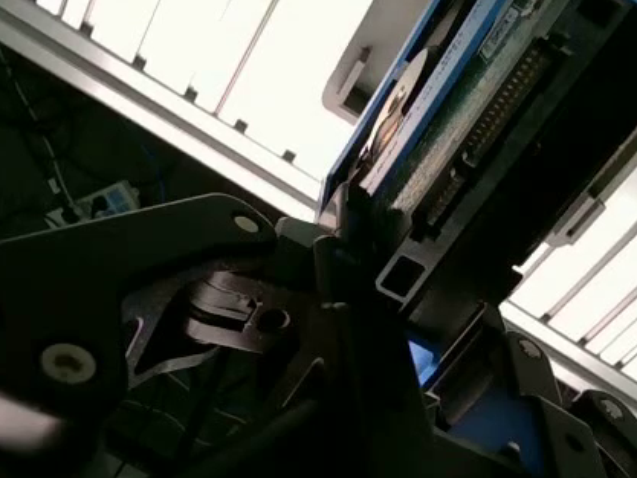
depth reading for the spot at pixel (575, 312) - 47.0cm
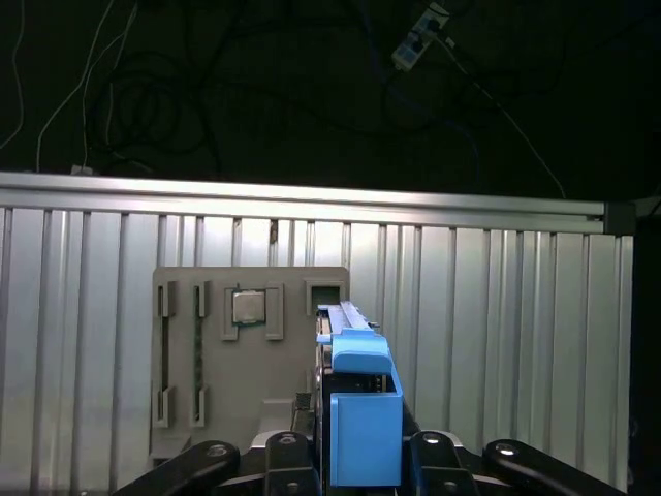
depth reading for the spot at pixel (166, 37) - 127.0cm
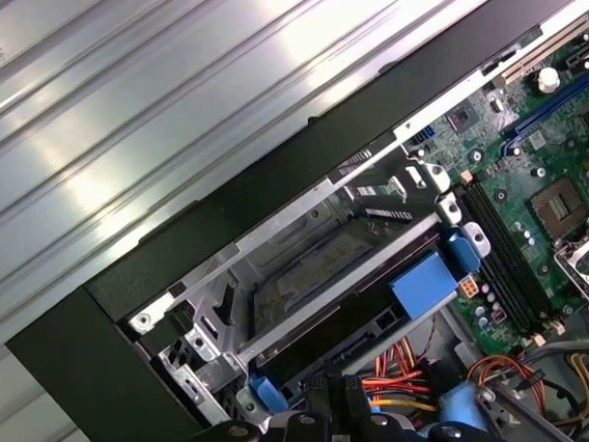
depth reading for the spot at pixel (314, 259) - 28.2cm
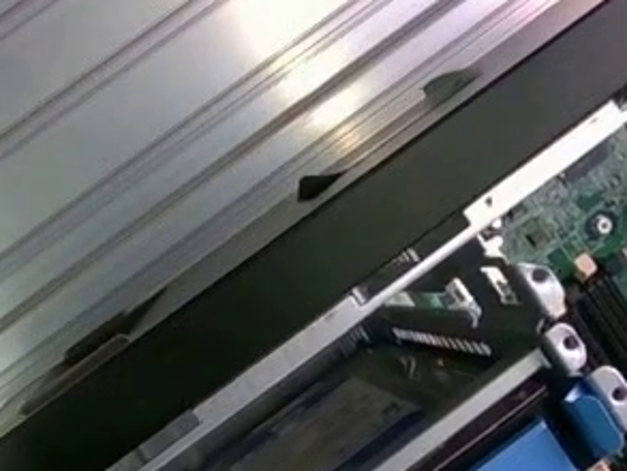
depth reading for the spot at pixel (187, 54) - 36.1cm
